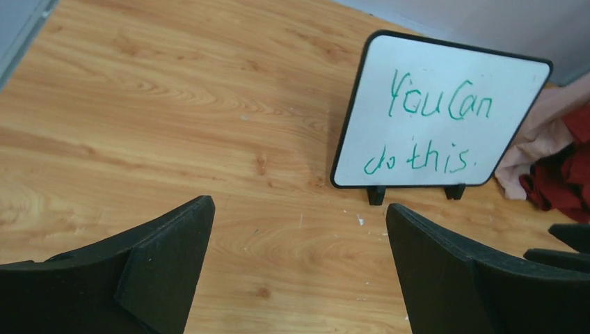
**Test item: indicate whether the board located at (435,115) is located left or right of the gripper. Tell me briefly.**
From what I can see, right.

**In this picture, how far from the camera is the board located at (435,115)? Tell me briefly.**
405 mm or so.

